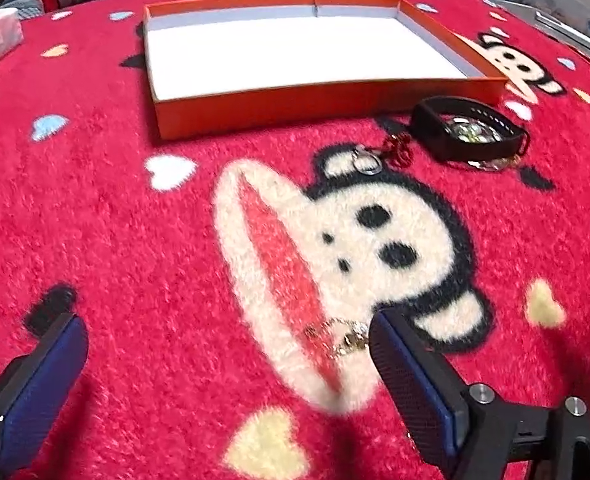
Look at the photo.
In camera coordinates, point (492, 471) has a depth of 2.1 in.
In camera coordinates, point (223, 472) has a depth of 4.8 in.
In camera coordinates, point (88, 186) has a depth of 7.8 in.
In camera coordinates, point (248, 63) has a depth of 11.5 in.
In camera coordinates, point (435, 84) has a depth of 10.2 in.
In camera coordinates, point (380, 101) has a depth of 10.1 in.
